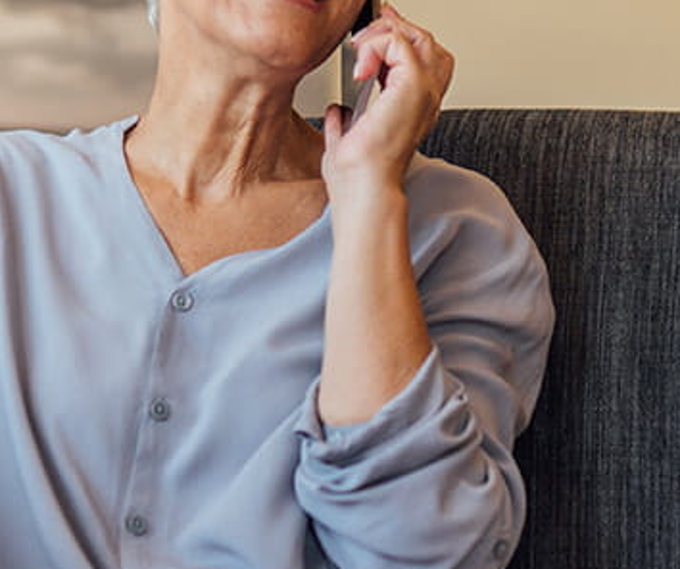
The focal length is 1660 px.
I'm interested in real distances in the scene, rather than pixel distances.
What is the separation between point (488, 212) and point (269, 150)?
21cm

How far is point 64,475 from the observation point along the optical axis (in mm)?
1334

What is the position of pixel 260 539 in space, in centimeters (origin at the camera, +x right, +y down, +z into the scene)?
(-6, 20, 131)

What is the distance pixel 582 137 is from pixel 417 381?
1.39ft

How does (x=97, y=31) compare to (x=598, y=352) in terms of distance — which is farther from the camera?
(x=97, y=31)

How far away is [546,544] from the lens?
1.53 metres

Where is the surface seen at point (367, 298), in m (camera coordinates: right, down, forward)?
(0.02, 0.01, 1.31)

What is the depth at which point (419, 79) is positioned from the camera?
1.41 m

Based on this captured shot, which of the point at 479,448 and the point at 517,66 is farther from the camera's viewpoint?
the point at 517,66

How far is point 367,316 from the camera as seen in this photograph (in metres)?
1.30

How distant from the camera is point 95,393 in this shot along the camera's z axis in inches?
53.4

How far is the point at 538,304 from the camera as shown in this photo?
57.1 inches

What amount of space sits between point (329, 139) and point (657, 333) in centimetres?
35

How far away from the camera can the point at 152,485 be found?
1340mm

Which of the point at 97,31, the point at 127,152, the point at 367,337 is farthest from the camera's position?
the point at 97,31

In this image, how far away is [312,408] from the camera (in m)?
1.32

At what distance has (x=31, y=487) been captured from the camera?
132 cm

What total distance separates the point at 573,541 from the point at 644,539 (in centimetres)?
6

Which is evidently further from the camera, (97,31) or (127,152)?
(97,31)

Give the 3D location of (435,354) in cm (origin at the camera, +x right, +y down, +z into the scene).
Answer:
(7, 5, 130)

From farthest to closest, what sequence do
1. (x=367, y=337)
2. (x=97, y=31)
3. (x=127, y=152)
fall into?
(x=97, y=31), (x=127, y=152), (x=367, y=337)

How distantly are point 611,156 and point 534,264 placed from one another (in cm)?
18

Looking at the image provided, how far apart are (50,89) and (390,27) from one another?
2.71 metres
